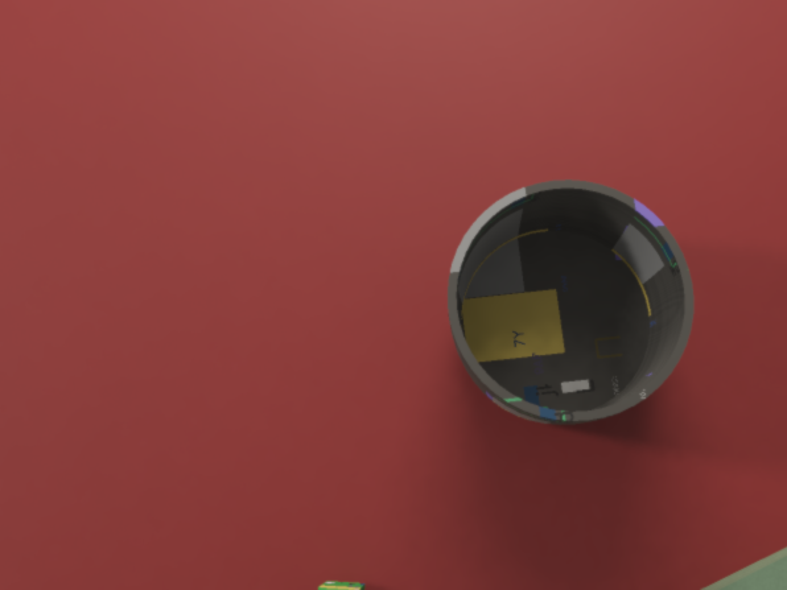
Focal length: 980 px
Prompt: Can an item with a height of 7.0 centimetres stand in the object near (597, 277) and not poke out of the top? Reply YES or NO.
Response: NO

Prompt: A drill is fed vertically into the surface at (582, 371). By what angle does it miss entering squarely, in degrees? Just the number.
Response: 0

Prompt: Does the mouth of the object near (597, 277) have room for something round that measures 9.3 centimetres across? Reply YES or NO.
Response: NO

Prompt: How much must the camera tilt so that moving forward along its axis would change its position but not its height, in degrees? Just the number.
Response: 78

